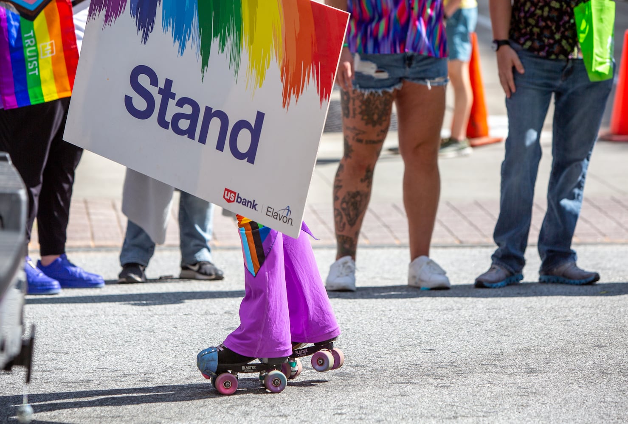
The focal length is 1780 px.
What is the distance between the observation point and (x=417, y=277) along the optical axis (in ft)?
29.5

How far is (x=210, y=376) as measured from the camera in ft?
19.8

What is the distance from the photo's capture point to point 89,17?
583cm

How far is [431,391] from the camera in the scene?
20.1 feet

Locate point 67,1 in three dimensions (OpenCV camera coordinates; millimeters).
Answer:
(-1132, -967, 8156)

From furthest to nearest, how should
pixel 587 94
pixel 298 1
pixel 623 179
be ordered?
1. pixel 623 179
2. pixel 587 94
3. pixel 298 1

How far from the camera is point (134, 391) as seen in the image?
20.2ft

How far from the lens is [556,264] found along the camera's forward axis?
9227mm

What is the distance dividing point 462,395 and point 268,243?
850mm

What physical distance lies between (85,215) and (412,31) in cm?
384

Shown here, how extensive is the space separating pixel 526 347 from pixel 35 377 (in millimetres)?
1984

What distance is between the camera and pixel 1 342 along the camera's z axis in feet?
14.0

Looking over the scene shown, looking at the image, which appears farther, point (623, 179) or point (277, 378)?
point (623, 179)

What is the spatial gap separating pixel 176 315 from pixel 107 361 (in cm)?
124

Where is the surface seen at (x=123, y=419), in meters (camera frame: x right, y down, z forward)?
(-0.60, 0.66, 5.65)

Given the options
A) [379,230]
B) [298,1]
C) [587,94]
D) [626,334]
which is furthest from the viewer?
[379,230]

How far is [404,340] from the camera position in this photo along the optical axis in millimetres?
7352

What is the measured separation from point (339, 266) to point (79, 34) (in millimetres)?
1743

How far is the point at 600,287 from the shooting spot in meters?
9.01

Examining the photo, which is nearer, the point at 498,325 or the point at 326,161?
the point at 498,325

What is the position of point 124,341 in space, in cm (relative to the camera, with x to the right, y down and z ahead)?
(-78, 53, 730)

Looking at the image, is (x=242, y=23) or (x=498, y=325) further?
(x=498, y=325)

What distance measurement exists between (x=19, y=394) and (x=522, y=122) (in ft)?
11.5
